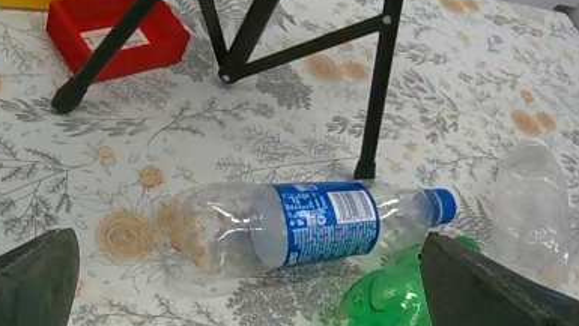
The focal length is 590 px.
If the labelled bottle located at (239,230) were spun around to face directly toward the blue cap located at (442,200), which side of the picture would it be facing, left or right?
right
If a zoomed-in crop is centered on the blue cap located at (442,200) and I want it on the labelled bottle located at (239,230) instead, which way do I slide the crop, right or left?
left
